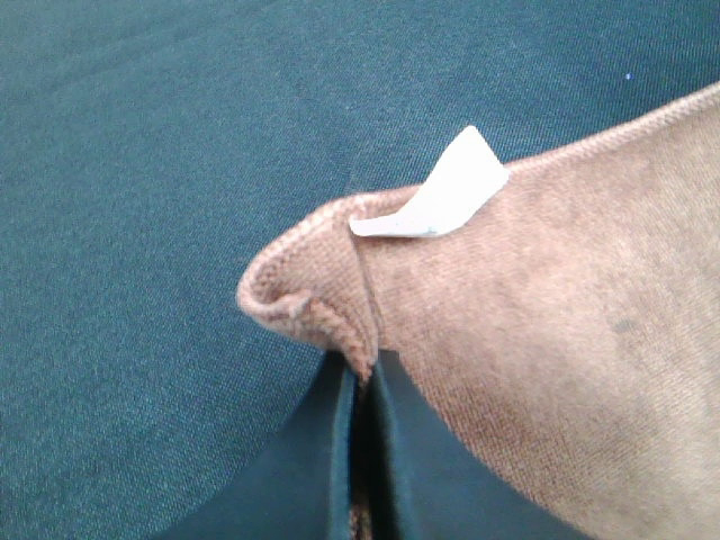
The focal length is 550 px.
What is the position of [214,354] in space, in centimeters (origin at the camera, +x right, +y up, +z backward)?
(-7.1, -5.4, -27.3)

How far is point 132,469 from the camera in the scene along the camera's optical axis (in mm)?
252

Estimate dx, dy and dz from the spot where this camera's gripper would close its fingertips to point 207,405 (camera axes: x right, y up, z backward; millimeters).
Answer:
(-70, -43, -141)

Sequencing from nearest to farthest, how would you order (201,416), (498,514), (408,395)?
1. (498,514)
2. (408,395)
3. (201,416)

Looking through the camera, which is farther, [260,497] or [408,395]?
[408,395]

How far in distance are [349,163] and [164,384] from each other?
15.1 cm

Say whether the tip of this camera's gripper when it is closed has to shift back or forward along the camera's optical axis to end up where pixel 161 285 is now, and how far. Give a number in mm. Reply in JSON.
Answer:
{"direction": "forward", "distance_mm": 179}

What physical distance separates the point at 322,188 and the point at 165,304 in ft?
0.342

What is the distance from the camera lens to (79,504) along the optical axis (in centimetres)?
24.8

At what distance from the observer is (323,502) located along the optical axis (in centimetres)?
6.6

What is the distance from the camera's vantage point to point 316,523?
0.200ft

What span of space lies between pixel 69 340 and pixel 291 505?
26.9 cm

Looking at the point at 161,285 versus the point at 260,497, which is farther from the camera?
the point at 161,285

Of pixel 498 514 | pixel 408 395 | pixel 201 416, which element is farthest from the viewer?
pixel 201 416

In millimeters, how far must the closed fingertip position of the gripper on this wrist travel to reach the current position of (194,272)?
200

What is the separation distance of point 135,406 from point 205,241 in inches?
3.63

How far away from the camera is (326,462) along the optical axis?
76 mm

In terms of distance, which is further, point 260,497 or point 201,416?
point 201,416

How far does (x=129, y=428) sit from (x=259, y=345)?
0.229 ft

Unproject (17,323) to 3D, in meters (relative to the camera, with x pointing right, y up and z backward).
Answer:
(-0.184, -0.042, -0.303)

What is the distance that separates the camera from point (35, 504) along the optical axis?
251mm

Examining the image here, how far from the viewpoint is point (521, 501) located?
0.216 feet

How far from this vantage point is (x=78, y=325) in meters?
0.296

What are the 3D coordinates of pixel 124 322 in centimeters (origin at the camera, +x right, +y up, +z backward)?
(-12.2, -4.0, -29.3)

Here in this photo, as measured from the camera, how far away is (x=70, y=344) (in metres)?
0.291

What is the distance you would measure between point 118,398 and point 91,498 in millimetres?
44
